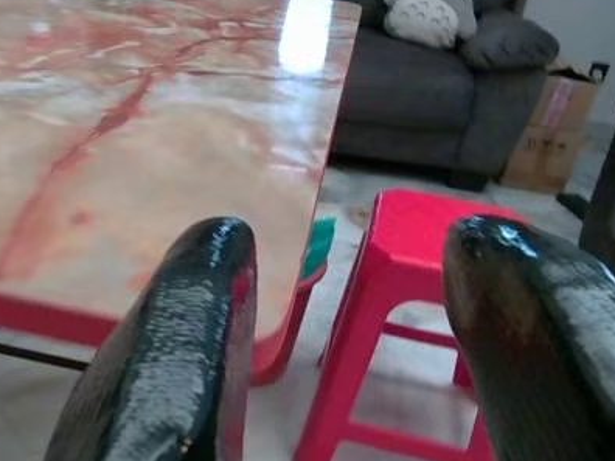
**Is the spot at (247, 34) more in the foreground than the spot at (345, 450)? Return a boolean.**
True

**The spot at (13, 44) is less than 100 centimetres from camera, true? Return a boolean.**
True

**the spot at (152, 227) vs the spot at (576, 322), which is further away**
The spot at (152, 227).

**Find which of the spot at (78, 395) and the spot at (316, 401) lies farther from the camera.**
The spot at (316, 401).

